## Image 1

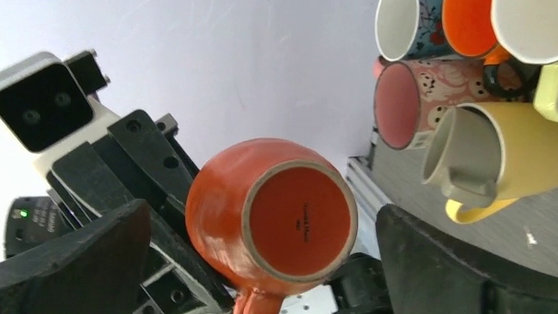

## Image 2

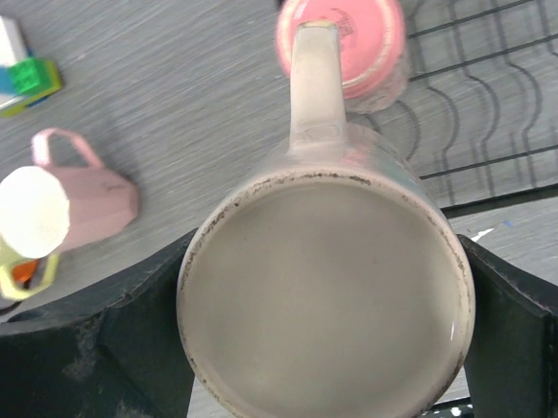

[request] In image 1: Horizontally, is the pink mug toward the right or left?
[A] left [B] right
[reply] B
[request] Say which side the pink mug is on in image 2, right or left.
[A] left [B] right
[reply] A
